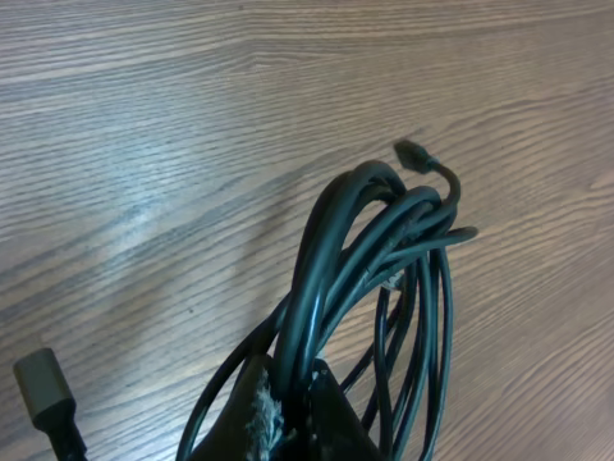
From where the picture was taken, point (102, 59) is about 28.1 centimetres away.
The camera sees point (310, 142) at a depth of 35.0 centimetres.
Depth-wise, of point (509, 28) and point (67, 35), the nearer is point (67, 35).
